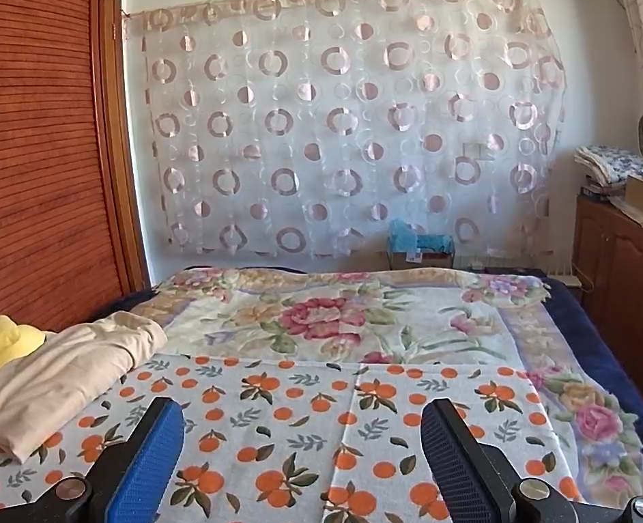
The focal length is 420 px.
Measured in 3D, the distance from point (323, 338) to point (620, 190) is 155.8 centimetres.
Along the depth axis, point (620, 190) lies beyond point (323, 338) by 51.3 centimetres.
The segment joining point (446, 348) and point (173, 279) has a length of 98.3 centimetres.
